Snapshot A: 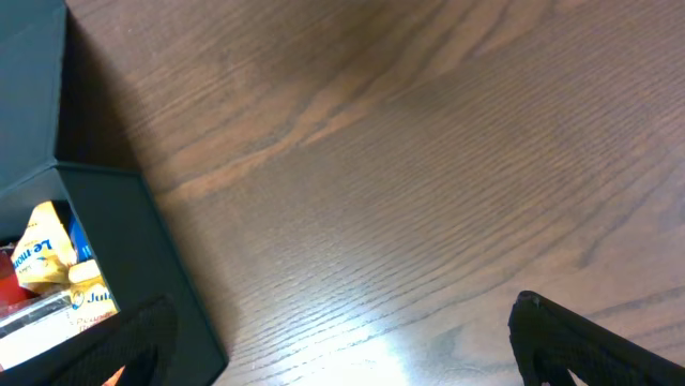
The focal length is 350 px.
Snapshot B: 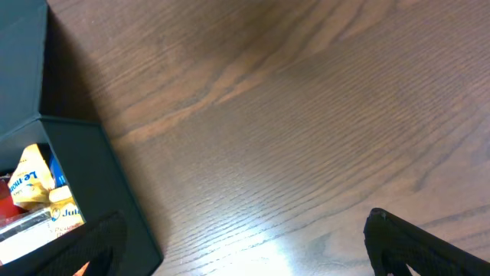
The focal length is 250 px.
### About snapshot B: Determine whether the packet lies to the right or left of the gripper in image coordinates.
Left.

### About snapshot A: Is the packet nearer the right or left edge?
Left.

